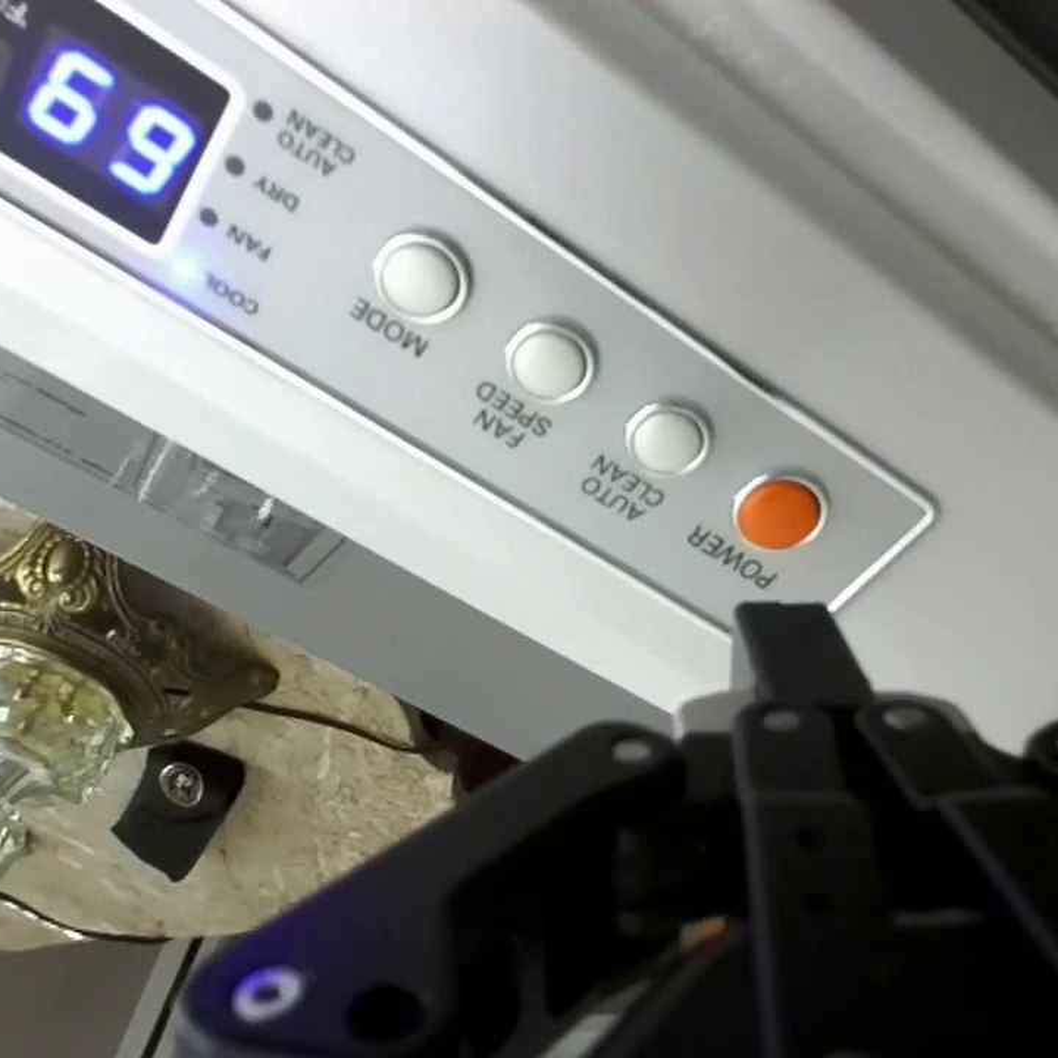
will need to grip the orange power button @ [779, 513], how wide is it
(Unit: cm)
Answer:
Around 1.8 cm across.
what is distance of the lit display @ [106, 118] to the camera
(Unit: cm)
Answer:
It's 17.1 cm away.
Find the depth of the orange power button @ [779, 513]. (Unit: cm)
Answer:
Close to 20.7 cm.
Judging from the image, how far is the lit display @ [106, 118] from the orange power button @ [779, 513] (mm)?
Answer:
They're about 134 mm apart.
